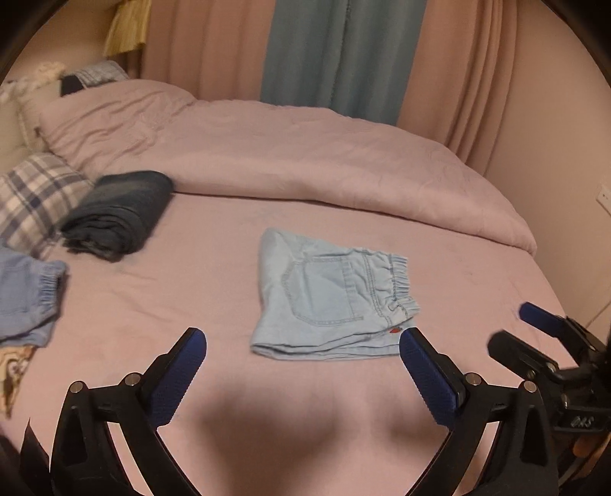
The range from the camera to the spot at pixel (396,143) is 80.6 cm.
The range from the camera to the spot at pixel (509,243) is 54.9 cm.
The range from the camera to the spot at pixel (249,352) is 28.5 cm.
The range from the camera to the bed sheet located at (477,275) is 44.3 cm.
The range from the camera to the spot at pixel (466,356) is 31.7 cm.
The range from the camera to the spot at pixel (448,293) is 40.1 cm.
